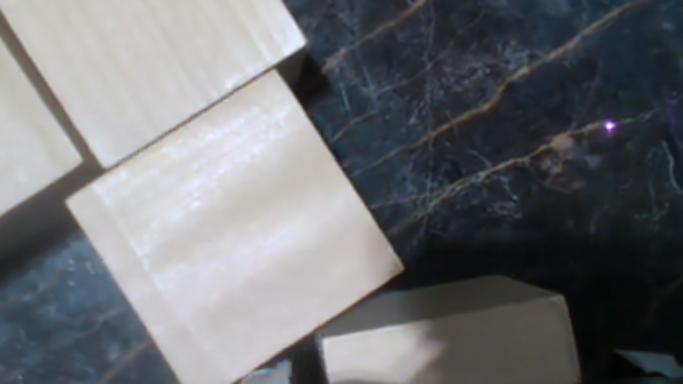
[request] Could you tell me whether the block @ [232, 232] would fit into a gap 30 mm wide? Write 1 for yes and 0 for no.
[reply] 0
